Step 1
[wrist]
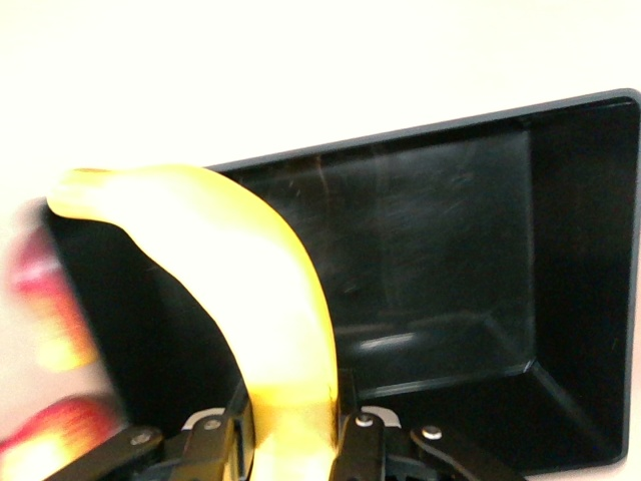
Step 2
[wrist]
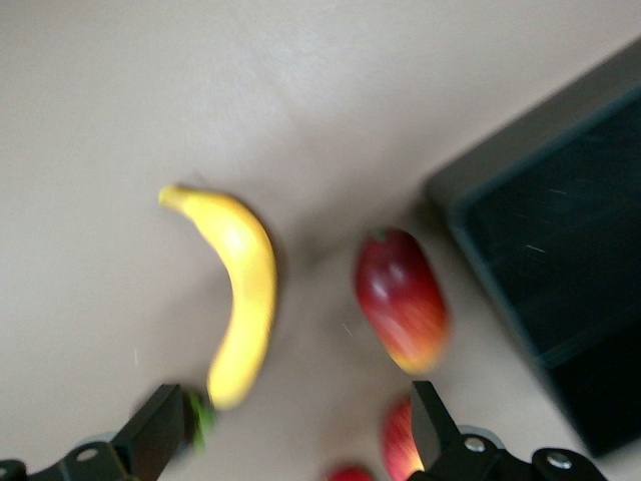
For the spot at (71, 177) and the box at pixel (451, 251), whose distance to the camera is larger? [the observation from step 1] The box at pixel (451, 251)
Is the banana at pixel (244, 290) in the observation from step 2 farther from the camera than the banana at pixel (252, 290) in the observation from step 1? Yep
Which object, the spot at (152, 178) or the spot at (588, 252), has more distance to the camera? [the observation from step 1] The spot at (588, 252)
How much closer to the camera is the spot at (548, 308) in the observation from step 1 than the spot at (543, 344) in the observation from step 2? 47 mm
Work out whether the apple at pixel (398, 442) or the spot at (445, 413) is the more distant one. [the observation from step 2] The apple at pixel (398, 442)
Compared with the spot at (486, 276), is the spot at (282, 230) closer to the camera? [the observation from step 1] Yep
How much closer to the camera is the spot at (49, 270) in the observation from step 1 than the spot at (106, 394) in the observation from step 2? 96 mm
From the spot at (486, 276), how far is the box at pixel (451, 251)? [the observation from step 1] 38 mm
